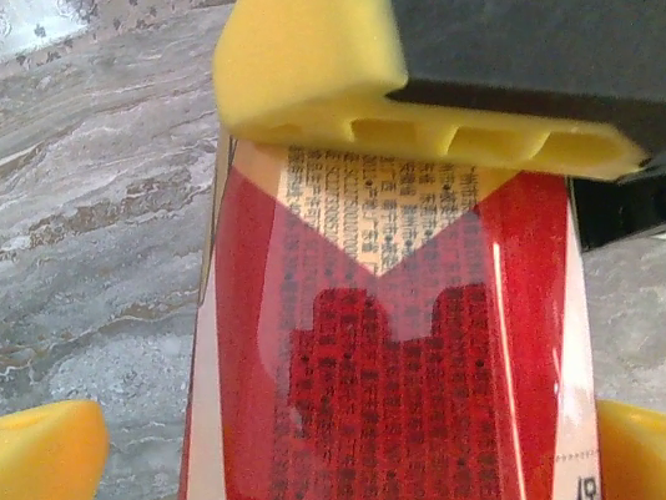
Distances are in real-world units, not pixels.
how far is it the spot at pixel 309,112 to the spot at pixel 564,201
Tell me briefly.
About 4 cm, straight-line.
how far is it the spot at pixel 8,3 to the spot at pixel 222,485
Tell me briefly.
About 54 cm, straight-line.
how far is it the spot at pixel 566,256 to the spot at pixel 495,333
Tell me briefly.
About 2 cm, straight-line.
